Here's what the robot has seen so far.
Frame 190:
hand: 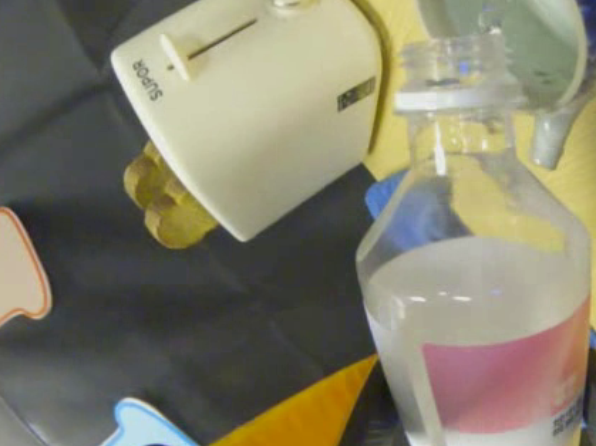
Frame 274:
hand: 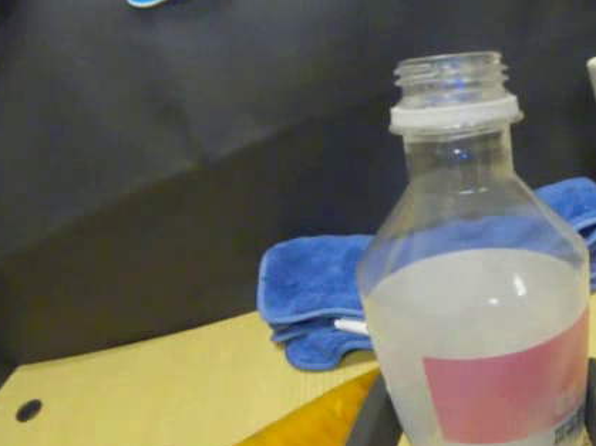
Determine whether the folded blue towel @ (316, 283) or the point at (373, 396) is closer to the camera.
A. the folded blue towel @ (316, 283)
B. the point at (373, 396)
B

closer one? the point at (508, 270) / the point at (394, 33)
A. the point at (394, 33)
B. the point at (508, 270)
B

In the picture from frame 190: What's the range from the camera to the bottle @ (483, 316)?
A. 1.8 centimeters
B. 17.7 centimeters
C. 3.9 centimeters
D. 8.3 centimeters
D

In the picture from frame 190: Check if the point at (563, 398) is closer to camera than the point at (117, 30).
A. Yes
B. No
A

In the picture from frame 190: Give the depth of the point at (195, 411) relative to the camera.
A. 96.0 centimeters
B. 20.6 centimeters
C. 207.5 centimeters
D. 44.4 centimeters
D

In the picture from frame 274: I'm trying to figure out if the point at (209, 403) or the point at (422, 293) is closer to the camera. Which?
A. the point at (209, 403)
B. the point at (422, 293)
B

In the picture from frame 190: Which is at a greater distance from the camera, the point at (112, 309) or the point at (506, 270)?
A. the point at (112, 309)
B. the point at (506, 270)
A

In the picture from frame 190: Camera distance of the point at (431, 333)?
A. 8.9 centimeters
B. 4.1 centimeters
A

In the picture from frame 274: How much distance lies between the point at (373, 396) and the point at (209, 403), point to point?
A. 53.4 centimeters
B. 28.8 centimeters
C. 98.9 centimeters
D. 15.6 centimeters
B

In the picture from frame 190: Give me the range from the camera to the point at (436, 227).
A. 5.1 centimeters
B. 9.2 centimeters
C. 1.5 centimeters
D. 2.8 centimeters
B

